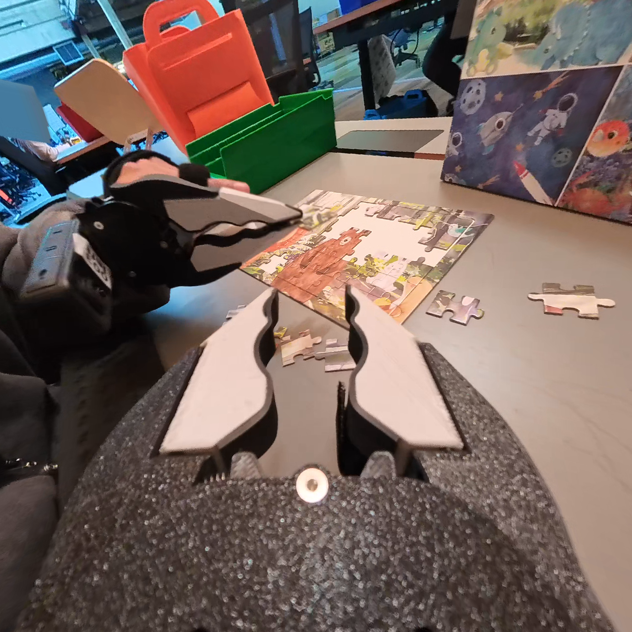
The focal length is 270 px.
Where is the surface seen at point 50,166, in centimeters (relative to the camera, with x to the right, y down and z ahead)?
(-221.2, -124.4, 220.9)

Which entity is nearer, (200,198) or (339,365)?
(200,198)

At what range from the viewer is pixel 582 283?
215mm

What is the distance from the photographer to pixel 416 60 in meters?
3.967

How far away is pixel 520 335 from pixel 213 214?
252mm

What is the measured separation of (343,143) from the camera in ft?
2.003

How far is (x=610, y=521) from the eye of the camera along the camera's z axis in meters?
0.128

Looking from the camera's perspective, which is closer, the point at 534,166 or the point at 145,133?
the point at 534,166

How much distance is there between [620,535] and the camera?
12.5cm

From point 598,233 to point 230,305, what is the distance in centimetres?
38.1

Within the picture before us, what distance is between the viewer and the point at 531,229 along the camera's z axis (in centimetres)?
27.1

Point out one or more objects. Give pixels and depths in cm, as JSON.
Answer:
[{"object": "picture box", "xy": [547, 137], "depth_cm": 26.5}, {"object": "partly built jigsaw puzzle", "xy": [369, 253], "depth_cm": 31.9}, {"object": "green bin", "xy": [266, 143], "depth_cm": 51.0}, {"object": "orange carrier", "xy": [195, 78], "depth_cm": 62.4}]

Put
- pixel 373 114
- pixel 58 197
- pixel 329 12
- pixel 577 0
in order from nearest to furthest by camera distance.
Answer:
pixel 577 0 → pixel 58 197 → pixel 373 114 → pixel 329 12

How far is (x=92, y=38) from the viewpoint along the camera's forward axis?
4.647 meters

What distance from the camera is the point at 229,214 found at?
204 mm

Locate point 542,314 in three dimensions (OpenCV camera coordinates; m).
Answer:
(0.178, -0.001, 0.208)

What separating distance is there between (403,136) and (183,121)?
0.539 metres

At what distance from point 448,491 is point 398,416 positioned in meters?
0.018
